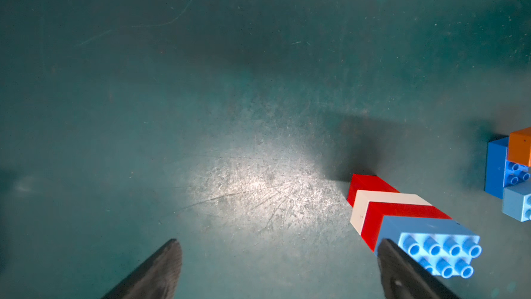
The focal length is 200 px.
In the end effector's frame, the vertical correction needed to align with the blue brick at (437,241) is 2.8 cm down.
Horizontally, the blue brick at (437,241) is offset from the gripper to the right.
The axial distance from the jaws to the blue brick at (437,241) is 2.9 cm.
